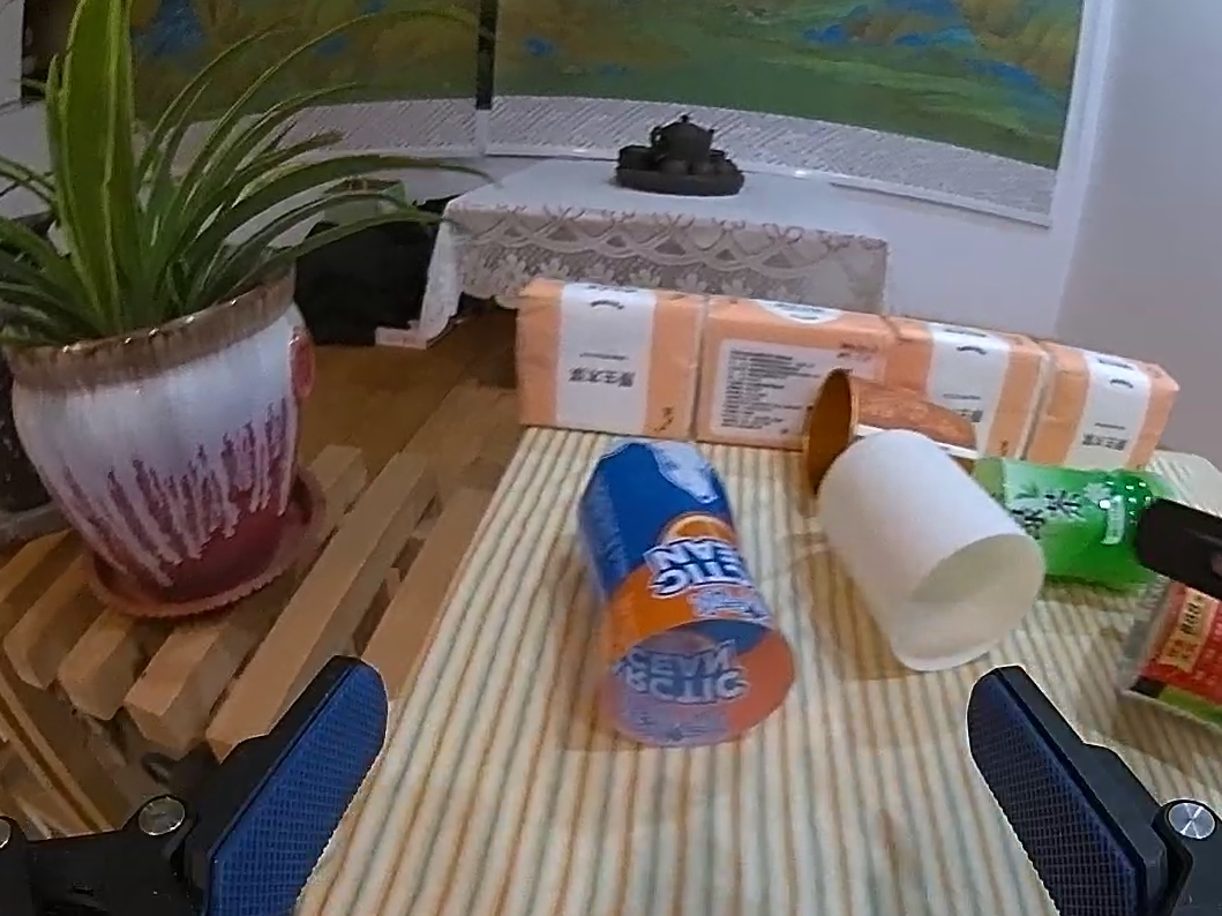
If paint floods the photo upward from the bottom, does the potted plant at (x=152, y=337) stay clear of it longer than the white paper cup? yes
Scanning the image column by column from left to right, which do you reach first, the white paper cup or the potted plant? the potted plant
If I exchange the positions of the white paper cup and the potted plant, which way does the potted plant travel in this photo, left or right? right
